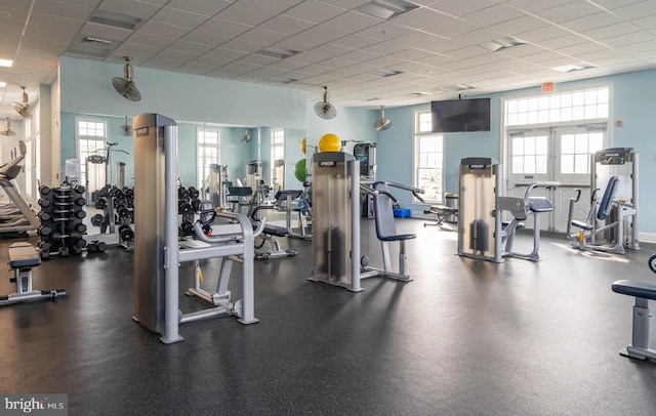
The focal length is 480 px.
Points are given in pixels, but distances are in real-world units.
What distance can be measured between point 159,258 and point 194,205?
4297mm

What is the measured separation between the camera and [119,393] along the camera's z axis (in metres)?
2.52

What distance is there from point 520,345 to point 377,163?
10.4 m

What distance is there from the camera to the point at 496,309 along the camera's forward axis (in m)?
4.12

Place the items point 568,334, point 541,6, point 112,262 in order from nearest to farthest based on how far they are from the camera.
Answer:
point 568,334 < point 541,6 < point 112,262

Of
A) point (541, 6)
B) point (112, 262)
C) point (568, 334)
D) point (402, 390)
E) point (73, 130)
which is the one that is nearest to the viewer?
point (402, 390)

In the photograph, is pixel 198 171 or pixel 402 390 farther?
pixel 198 171

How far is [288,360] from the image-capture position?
3.00 meters

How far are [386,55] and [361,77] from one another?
1.60 meters

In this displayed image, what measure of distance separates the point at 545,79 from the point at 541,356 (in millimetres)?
7460

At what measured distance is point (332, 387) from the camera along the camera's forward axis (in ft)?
8.57

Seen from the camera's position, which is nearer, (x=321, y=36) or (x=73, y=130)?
(x=321, y=36)

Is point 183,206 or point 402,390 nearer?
point 402,390

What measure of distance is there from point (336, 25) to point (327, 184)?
213cm

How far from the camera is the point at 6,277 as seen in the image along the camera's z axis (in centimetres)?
539

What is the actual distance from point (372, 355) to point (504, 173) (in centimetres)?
847

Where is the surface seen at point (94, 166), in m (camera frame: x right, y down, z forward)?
(-3.74, -0.67, 7.72)

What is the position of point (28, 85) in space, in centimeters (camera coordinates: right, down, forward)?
(-614, -251, 986)

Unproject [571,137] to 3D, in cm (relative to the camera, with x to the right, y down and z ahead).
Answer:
(477, -137, 943)

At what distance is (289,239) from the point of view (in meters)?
8.53

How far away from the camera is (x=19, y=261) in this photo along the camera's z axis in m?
4.09

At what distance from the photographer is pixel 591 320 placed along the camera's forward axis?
3.83 meters

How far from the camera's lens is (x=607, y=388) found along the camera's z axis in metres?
2.59
